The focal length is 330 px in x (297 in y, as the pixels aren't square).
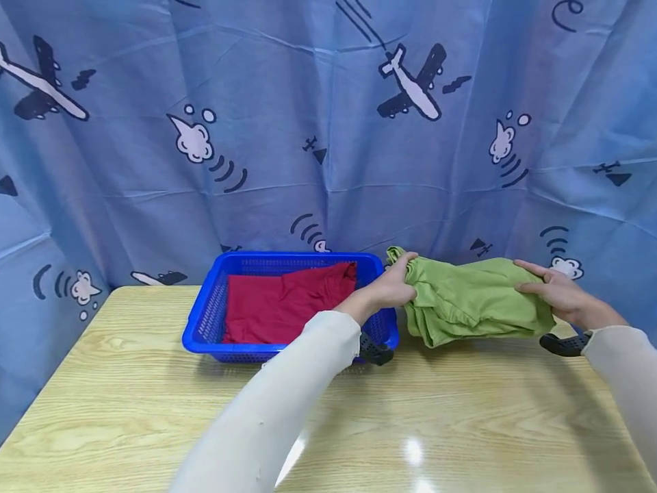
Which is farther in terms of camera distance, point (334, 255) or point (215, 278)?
point (334, 255)

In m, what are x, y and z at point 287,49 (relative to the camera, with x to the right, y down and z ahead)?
(-0.064, -0.338, 0.511)

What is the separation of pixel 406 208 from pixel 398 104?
0.725 ft

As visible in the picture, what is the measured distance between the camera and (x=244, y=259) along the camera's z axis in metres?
0.721

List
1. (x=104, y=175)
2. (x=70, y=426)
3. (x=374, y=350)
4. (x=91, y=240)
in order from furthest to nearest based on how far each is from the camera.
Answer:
1. (x=91, y=240)
2. (x=104, y=175)
3. (x=70, y=426)
4. (x=374, y=350)

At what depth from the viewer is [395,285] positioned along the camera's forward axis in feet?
1.555

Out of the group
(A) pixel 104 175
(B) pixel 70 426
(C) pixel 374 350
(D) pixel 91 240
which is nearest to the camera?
(C) pixel 374 350

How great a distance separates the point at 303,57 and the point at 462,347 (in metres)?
0.640

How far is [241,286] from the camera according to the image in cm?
69.5

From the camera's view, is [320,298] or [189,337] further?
[320,298]

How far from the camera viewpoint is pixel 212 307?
62.3 centimetres

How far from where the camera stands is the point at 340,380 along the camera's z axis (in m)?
0.590

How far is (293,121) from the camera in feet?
1.892

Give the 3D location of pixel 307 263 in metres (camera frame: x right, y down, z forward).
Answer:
(-0.046, 0.042, 0.732)

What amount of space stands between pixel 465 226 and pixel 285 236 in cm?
40.0

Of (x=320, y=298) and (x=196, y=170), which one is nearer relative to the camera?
(x=196, y=170)

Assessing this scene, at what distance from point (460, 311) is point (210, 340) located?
0.452 m

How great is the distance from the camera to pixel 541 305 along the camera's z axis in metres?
0.547

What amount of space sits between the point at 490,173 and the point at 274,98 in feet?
1.459

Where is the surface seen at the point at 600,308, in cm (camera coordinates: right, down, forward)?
(37.3, 9.4, 44.2)

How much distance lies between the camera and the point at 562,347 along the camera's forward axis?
44.8cm

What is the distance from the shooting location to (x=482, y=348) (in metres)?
0.640

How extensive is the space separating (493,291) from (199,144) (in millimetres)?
592
